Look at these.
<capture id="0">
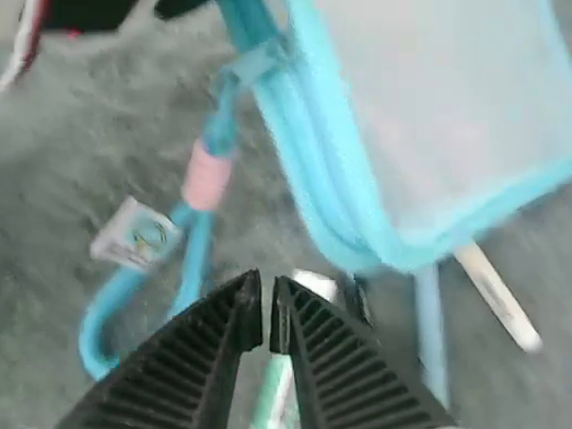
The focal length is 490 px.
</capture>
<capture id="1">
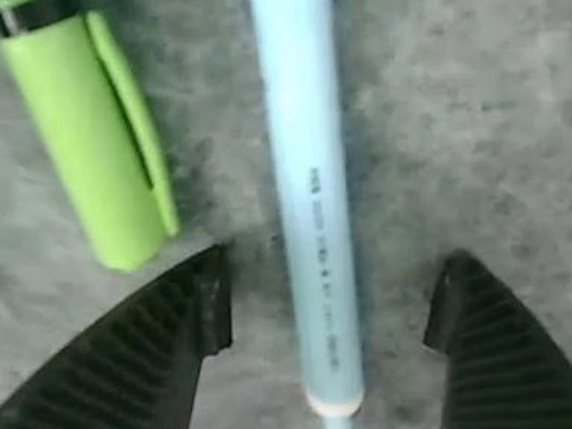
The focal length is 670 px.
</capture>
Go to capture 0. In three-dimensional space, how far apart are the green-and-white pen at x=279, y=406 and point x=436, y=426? About 13.8 cm
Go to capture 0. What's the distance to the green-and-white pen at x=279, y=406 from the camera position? About 20.8 cm
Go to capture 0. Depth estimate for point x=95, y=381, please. About 21.6 cm
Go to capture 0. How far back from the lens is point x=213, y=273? About 23.1 cm
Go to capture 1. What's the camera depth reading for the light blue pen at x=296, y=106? About 10.0 cm
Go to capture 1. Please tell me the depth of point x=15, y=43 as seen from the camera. About 9.4 cm
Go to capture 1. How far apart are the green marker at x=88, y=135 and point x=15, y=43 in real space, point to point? About 1.6 cm
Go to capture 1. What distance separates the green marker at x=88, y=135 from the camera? About 10.0 cm
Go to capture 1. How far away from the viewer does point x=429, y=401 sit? About 13.8 cm
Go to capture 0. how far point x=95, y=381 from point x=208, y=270 About 6.6 cm
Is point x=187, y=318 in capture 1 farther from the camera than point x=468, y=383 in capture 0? No
